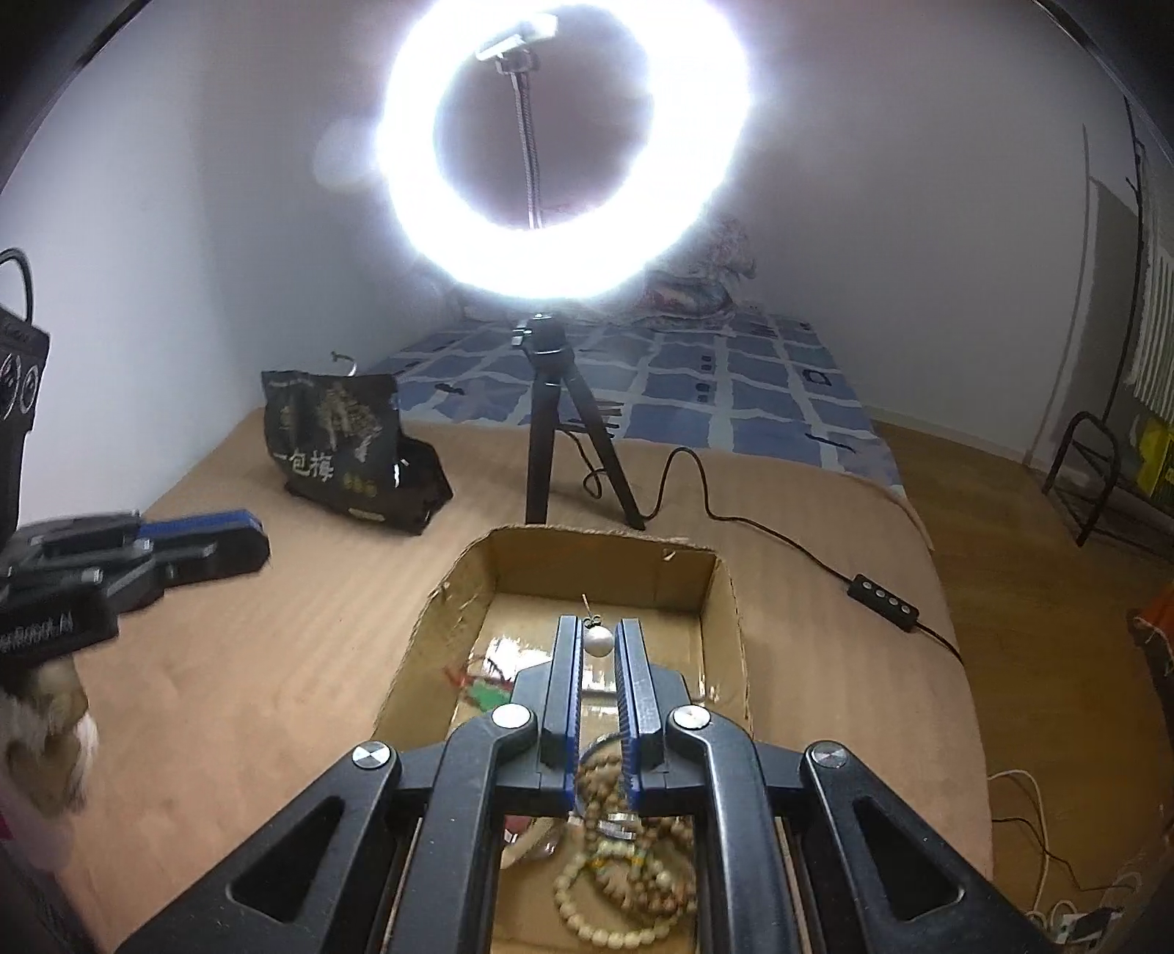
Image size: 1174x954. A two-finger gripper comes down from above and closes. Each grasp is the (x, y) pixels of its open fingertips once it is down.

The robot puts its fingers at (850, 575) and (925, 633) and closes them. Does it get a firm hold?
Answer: Yes

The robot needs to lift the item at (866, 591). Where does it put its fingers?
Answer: [[845, 582], [926, 631]]

